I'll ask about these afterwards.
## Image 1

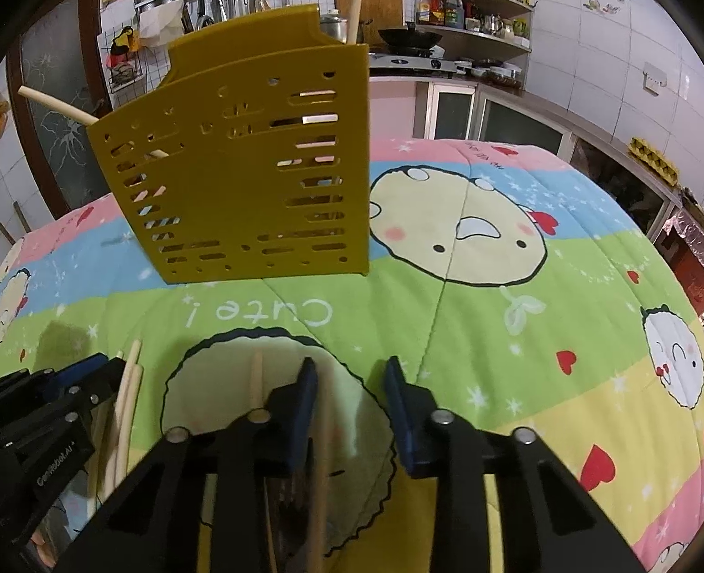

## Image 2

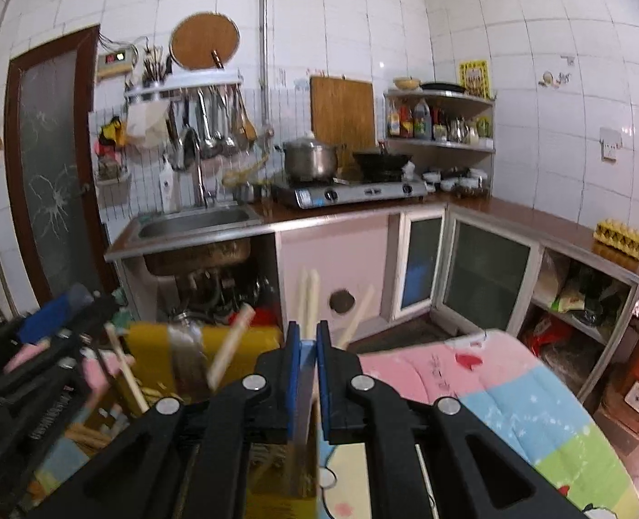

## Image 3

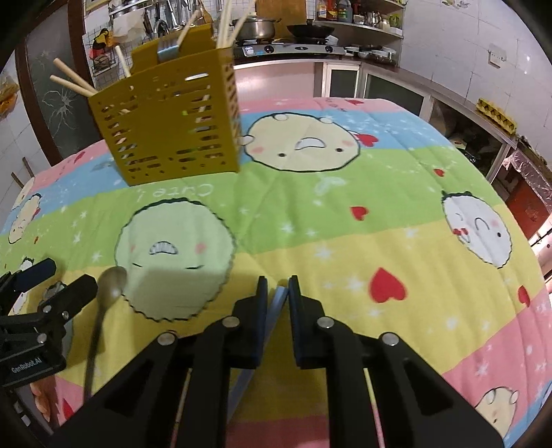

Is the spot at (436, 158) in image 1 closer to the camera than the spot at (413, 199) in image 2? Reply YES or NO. YES
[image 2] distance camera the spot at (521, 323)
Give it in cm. 102.7 cm
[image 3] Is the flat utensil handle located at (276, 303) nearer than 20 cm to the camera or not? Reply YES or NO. YES
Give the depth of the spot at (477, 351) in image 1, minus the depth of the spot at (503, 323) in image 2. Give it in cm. -100.0 cm
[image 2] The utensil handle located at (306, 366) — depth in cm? 11.3 cm
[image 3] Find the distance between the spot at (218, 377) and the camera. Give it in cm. 4.8 cm
